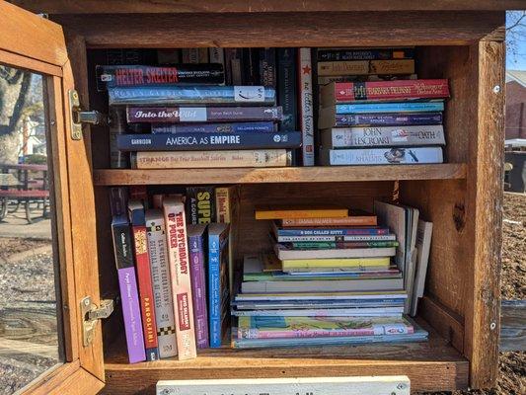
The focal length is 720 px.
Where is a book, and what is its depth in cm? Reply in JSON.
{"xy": [209, 141], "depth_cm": 93.1}
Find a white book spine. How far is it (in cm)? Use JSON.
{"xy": [160, 283], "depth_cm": 94.6}
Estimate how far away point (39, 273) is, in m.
0.89
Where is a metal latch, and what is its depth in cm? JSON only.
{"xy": [93, 316], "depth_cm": 90.3}
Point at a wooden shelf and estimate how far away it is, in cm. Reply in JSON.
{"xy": [280, 175], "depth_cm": 92.4}
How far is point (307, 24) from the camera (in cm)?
90.2
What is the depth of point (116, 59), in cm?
103.1
